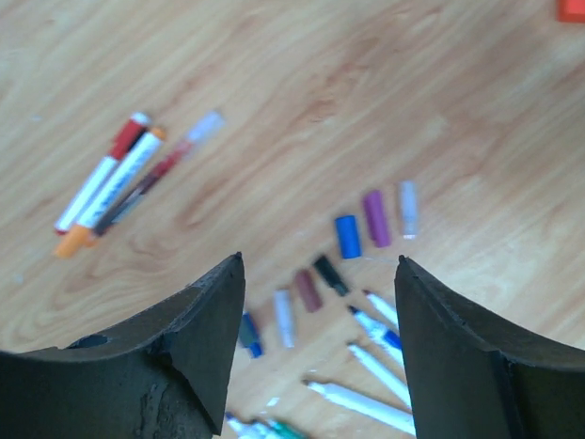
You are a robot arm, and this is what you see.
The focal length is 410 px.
How much does the wrist need to advance for the fingertips to be even with the blue cap seen at [345, 222]? [m] Number only. Answer: 0.103
Should the end effector go left or right so it's aligned with the purple cap seen at [373, 199]? Answer: right
Hey, is the blue pen seen at [382, 335] within 0.39 m of your fingertips right now? (Y/N) Answer: Y
how much left or right till im lined up with the blue cap seen at [345, 222]
[m] Number only. Positive means right. Answer: 0.016
Along the line the hand is pointing, how far ahead of the fingertips does the purple cap seen at [373, 199] lie? [m] Number only. Answer: 0.119
